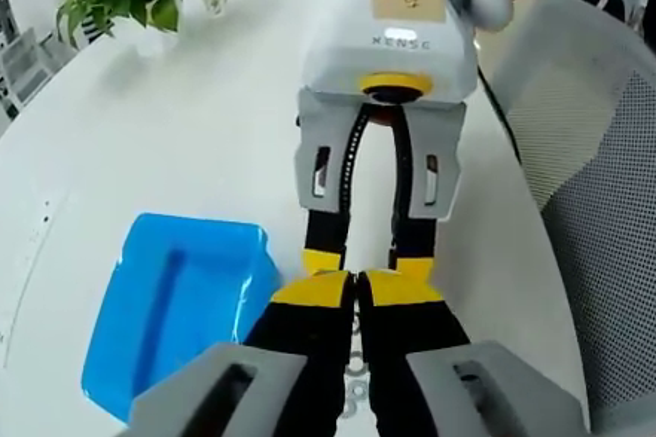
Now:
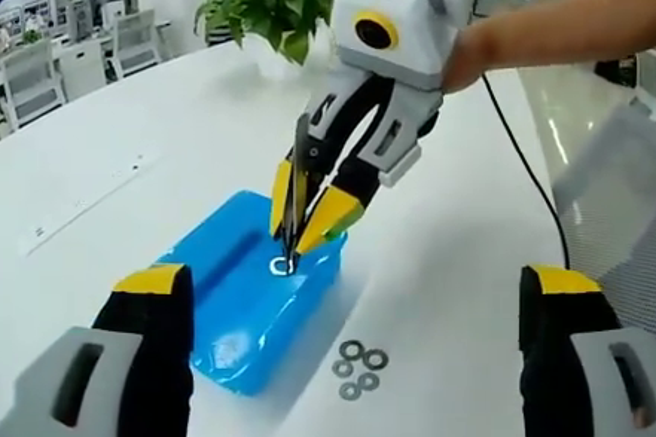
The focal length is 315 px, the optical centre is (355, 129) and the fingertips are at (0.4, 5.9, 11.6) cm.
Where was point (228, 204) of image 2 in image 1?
[131, 237]
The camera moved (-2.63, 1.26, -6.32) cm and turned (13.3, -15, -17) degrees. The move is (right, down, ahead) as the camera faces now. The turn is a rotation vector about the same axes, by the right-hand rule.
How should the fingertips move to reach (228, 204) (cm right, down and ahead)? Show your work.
In image 1: (131, 237)
Lens distortion: large, but it mostly cancels out here
Corrected for the turn = (131, 237) rotated by (-13.3, 15, 17) degrees = (196, 245)
Disparity in y = 245 - 204 = 41 px
Pixels from centre = 245 - 129 = 116 px
Depth = (focal length * move down - pixels from centre * move ahead) / disparity = (315 * 1.26 - 116 * (-6.32)) / 41 = (396.9 - (-733.12)) / 41 = 1130.02 / 41 = 27.6 cm
Right of the camera ≈ -12.0 cm
Down from the camera ≈ 7.1 cm
Offset = (right, down, depth) - fingertips = (-12.0, 7.1, 27.6) - (0.4, 5.9, 11.6) = (-12.4, 1.2, 16.0) cm
Is that point where the fingertips would close? no
